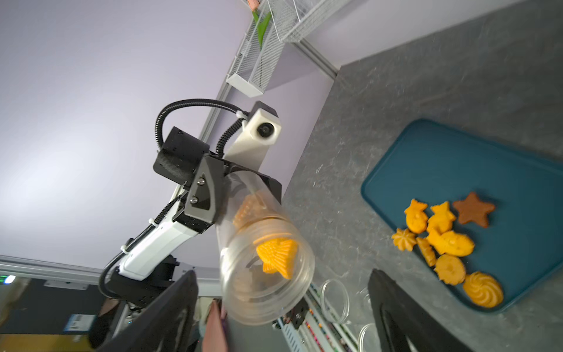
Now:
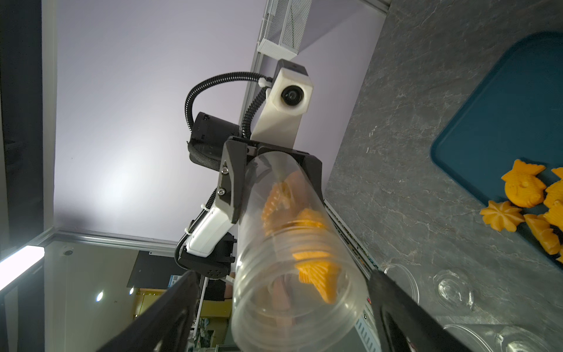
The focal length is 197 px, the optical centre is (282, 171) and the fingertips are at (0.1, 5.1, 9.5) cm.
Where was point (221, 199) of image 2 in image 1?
[193, 206]
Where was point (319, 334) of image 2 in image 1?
[282, 304]
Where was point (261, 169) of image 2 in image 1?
[235, 183]
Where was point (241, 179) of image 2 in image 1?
[220, 188]
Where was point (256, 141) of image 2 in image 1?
[228, 161]
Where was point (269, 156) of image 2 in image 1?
[241, 174]
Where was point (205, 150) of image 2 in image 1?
[174, 162]
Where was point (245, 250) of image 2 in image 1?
[230, 238]
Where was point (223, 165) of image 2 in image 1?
[199, 176]
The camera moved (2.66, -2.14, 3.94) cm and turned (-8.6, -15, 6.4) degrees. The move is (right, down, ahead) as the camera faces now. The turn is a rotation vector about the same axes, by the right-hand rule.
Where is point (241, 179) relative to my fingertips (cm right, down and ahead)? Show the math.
Match in image 1: (220, 188)
Lens distortion: small
Without the rotation = (220, 188) rotated by (8.6, 15, -6.4) degrees = (274, 162)
Shift in x = 274 - 241 = 33 px
Pixels from centre = 274 - 282 = -8 px
Depth = (focal length * move right - pixels from centre * move ahead) / shift = (197 * 2.66 - (-8) * 3.94) / 33 = (524.02 - (-31.52)) / 33 = 555.54 / 33 = 16.8 cm
Right of the camera = (x - centre x) * depth / focal length = (241 - 282) * 16.8 / 197 = -3.5 cm
Down from the camera = (y - centre y) * depth / focal length = (179 - 171) * 16.8 / 197 = 0.7 cm
From the fingertips = (right, down, depth) - fingertips = (-3.5, 0.7, 16.8) - (0.1, 5.1, 9.5) = (-3.6, -4.4, 7.3) cm
If I closed now, would that point be between the fingertips? no
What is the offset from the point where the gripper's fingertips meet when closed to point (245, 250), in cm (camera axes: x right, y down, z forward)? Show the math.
Match in image 1: (230, 238)
Lens distortion: small
Without the rotation = (230, 238) rotated by (8.6, 15, -6.4) degrees = (289, 207)
Shift in x = 289 - 245 = 44 px
Pixels from centre = 289 - 282 = 7 px
Depth = (focal length * move right - pixels from centre * move ahead) / shift = (197 * 2.66 - 7 * 3.94) / 44 = (524.02 - 27.58) / 44 = 496.44 / 44 = 11.3 cm
Right of the camera ≈ -2.1 cm
Down from the camera ≈ 4.3 cm
From the fingertips = (right, down, depth) - fingertips = (-2.1, 4.3, 11.3) - (0.1, 5.1, 9.5) = (-2.2, -0.8, 1.8) cm
If I closed now, would that point be between the fingertips? no
